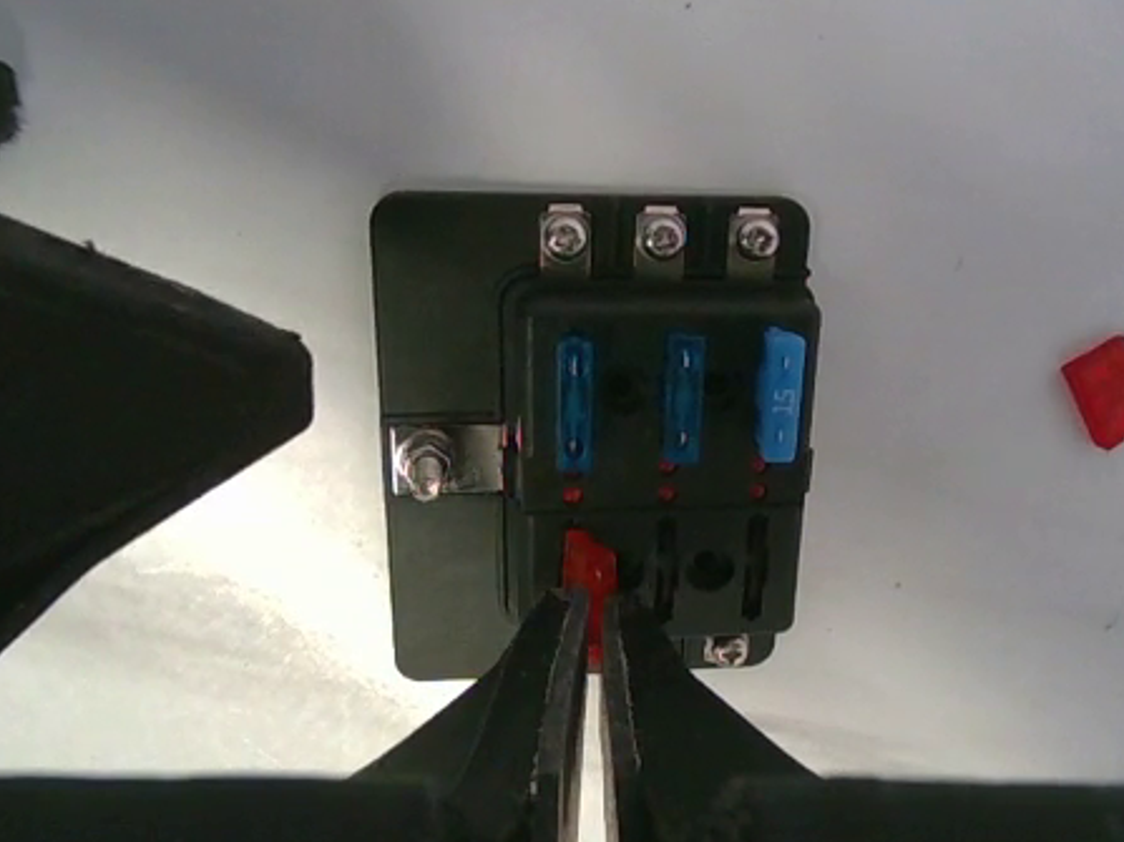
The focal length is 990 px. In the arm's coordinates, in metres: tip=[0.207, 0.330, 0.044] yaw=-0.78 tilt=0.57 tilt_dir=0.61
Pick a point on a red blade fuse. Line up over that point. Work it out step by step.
Red blade fuse: pixel (1115, 388)
Going straight down, the gripper lands at: (559, 538)
Gap right in the picture ≈ 0.101 m
Gap up in the picture ≈ 0.026 m
Picture right, in the arm's axes = (cos(yaw), sin(yaw)) = (cos(-0.78), sin(-0.78)) = (0.711, -0.703)
Picture up, in the arm's axes = (-sin(yaw), cos(yaw)) = (0.703, 0.711)
Move = gap right × picture right + gap up × picture up = 0.101 × (0.711, -0.703) + 0.026 × (0.703, 0.711) = (0.090, -0.053) m
Target = tip + move = (0.207, 0.330) + (0.090, -0.053) = (0.297, 0.277) m
Distance to move = √(0.090² + (-0.053)²) = 0.104 m
Lined up before moving (within 0.02 m)? 0.104 ≥ 0.02, so no
